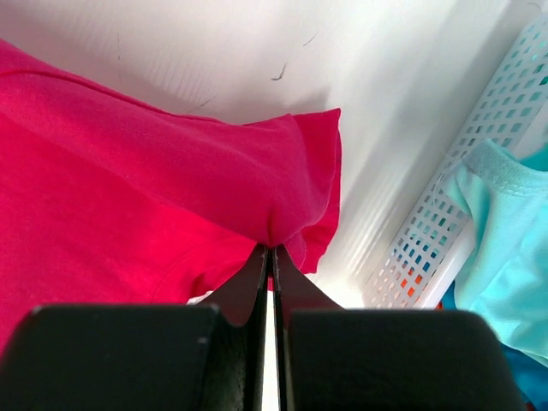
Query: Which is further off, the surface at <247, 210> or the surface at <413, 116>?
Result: The surface at <413, 116>.
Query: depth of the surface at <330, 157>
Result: Around 0.219 meters.
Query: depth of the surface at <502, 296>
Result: Around 0.250 meters.
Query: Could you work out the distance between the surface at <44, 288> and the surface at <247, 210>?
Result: Around 0.204 meters.
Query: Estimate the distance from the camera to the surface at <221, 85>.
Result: Around 0.241 meters.
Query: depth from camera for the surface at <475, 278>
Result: Around 0.194 meters.
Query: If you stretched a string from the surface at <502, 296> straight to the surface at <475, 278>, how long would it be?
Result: Around 0.082 meters.
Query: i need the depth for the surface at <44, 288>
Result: Around 0.258 meters.
